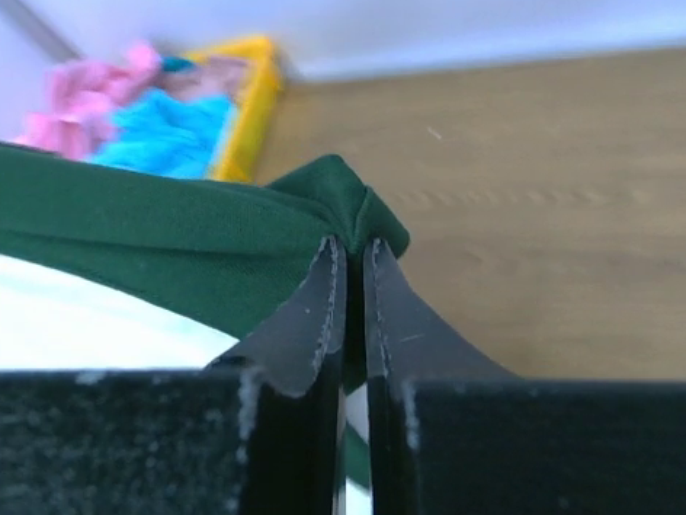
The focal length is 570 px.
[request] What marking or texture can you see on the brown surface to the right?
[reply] It has a wood-grain look with a faint lengthwise grain.
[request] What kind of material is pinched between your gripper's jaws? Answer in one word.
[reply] Fabric
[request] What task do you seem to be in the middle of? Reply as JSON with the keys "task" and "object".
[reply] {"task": "handling or folding cloth", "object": "green and white fabric item"}
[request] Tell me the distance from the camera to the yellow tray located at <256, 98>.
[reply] About 0.714 meters.
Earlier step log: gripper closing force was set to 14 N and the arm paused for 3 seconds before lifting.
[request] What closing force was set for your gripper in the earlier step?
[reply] It was 14 N
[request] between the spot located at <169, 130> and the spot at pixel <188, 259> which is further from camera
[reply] The spot located at <169, 130>, I'd say.
